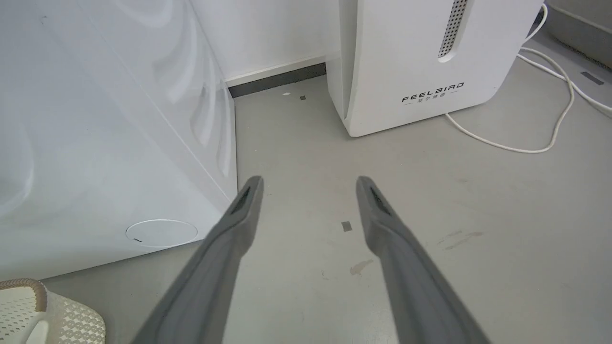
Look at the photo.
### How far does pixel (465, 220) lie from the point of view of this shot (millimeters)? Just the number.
436

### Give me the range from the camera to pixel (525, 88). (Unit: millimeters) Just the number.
616

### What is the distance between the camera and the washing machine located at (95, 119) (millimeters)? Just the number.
225

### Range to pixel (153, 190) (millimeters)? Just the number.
322

